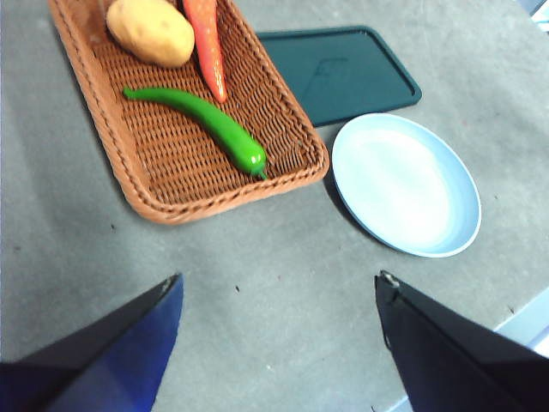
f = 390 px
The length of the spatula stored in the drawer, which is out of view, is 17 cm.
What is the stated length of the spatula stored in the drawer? 17 cm
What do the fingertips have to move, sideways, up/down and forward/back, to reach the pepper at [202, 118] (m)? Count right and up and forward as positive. (-0.081, 0.016, 0.294)
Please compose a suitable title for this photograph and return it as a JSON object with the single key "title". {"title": "Basket of Produce Beside a Plate and Tray"}
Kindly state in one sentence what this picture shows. The picture shows a gripper above a grey speckled surface on which there are a woven basket of produce, a dark green tray and a pale round plate.
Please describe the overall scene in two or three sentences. A brown woven basket holding a green pepper, a tan potato-like item and a tapered orange-red item rests on a grey speckled surface. To its right are a dark green tray and a round, pale plate, both of which appear empty. Two dark gripper fingers extend into view from the bottom edge.
